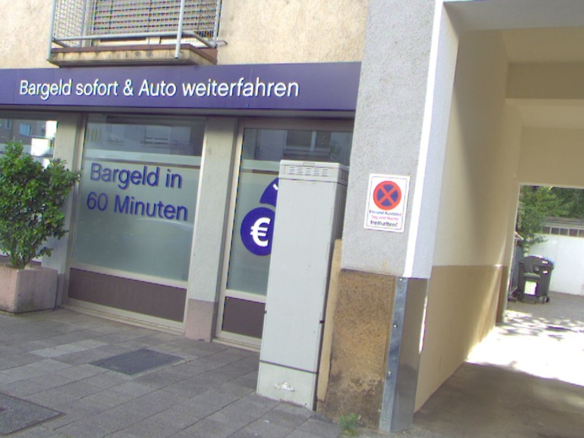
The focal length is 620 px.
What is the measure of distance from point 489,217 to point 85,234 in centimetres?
567

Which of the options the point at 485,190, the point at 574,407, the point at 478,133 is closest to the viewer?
the point at 574,407

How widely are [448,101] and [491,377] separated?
388 cm

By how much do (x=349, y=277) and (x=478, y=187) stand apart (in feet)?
11.7

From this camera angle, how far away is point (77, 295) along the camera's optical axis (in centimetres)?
762

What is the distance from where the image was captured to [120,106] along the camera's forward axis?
684 centimetres

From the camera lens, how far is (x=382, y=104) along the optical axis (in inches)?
188

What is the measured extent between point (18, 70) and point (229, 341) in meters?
4.17

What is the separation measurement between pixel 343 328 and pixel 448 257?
175 cm

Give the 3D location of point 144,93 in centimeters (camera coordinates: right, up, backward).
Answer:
(-163, 132, -674)

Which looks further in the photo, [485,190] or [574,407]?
[485,190]

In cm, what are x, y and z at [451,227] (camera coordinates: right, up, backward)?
(148, -8, -606)

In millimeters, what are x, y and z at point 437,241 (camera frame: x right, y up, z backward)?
(1125, -177, -5035)

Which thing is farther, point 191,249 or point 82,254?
point 82,254

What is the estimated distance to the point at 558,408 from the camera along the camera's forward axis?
251 inches

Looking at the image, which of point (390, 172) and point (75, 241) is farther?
point (75, 241)

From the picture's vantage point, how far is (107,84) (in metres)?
6.94

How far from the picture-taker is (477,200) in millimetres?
7743

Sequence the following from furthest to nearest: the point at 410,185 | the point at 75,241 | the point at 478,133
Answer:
the point at 75,241
the point at 478,133
the point at 410,185

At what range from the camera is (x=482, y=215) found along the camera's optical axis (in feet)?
27.5

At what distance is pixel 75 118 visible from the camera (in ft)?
25.3

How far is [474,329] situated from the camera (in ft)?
29.3

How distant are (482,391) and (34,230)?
207 inches
